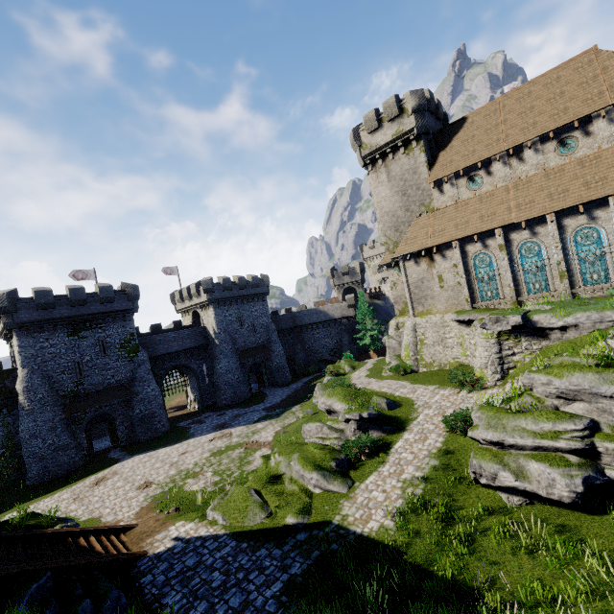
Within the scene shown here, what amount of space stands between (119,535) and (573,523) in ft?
55.1

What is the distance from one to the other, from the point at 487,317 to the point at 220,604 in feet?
61.5

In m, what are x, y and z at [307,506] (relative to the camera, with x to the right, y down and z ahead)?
(0.02, 7.96, 12.28)

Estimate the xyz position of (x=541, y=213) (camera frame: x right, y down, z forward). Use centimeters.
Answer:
(1568, -625, 2052)

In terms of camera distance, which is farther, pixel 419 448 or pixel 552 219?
pixel 552 219

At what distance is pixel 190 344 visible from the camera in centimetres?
4194

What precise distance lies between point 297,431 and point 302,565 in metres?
15.4

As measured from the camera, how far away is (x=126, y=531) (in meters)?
13.5

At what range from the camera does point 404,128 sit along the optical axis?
28.6 meters

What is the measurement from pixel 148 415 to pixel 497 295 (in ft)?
118

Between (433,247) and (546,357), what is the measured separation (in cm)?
1163

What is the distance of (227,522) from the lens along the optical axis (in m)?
12.4

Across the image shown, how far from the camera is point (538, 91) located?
78.7 feet

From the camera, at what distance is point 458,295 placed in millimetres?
25047

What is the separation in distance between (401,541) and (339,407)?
9.64 meters

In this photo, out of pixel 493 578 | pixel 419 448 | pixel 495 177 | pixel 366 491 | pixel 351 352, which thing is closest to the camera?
pixel 493 578

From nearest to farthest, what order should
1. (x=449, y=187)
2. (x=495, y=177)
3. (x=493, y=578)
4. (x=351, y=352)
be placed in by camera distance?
(x=493, y=578)
(x=495, y=177)
(x=449, y=187)
(x=351, y=352)

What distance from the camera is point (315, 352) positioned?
53.9m

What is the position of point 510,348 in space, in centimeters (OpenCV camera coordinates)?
(1241, 254, 1869)

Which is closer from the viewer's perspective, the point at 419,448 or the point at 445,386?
the point at 419,448

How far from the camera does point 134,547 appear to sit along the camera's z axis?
12141 millimetres

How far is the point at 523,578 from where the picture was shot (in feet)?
25.8
